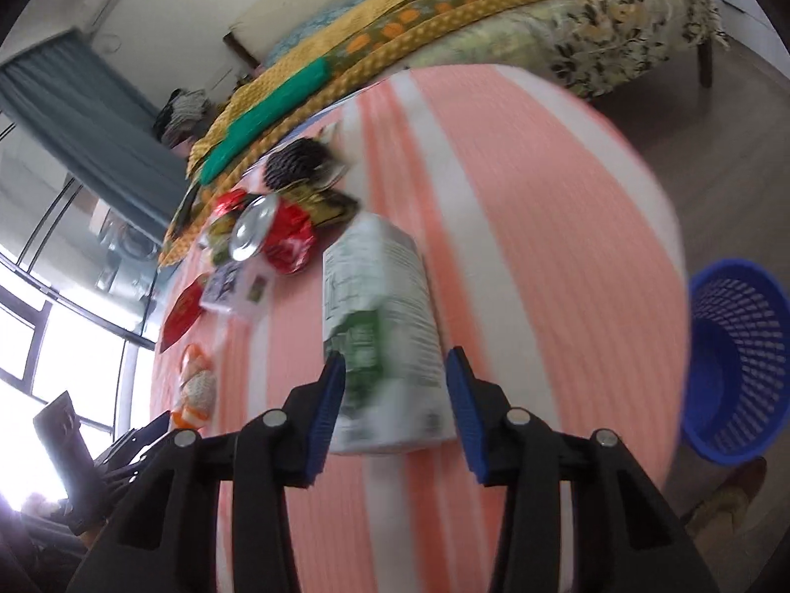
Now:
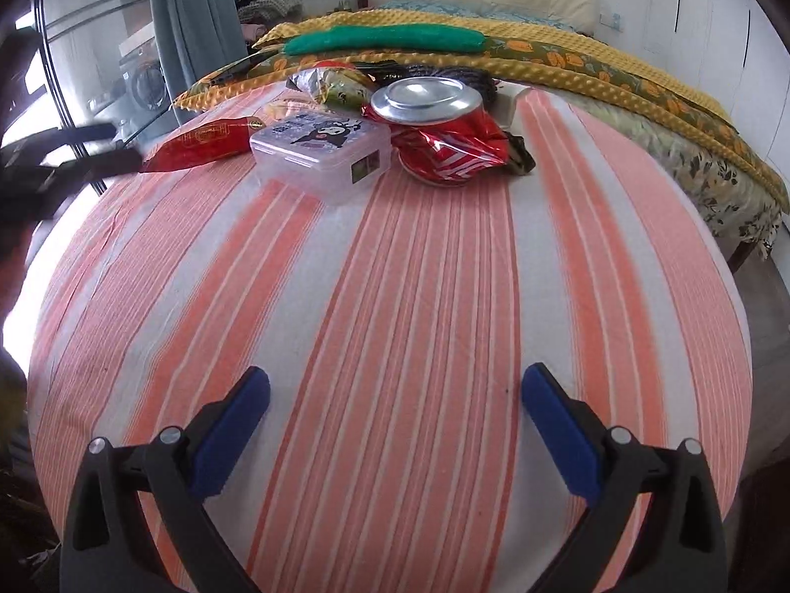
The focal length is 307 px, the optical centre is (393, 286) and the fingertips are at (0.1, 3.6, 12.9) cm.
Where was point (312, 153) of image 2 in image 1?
[226, 304]
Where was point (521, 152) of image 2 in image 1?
[340, 203]
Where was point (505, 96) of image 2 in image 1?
[326, 143]
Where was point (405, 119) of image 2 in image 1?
[248, 254]
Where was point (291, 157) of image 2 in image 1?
[220, 310]
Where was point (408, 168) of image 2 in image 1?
[279, 271]
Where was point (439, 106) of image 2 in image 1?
[257, 232]
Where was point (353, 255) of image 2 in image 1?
[270, 354]
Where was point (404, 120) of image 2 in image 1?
[248, 256]
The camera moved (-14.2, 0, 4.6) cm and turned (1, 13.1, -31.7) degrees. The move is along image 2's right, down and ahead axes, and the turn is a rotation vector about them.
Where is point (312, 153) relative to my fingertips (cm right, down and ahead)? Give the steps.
Same point in image 1: (226, 304)
Lens distortion: too large to triangulate
Depth by eye: about 16.0 cm
Right of the camera: about -4.7 cm
Down from the camera: about -7.7 cm
From the fingertips = (right, down, depth) - fingertips = (-4.7, -7.7, 16.0) - (0.1, 3.6, 12.9) = (-4.8, -11.3, 3.1) cm
If I closed now, would that point be between the fingertips? no
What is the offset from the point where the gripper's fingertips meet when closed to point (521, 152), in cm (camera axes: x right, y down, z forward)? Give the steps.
Same point in image 1: (340, 203)
Lens distortion: too large to triangulate
Depth by eye: about 18.3 cm
Right of the camera: about 8.8 cm
Down from the camera: about -9.2 cm
From the fingertips = (right, down, depth) - fingertips = (8.8, -9.2, 18.3) - (0.1, 3.6, 12.9) = (8.7, -12.8, 5.4) cm
If I closed now, would that point be between the fingertips? no
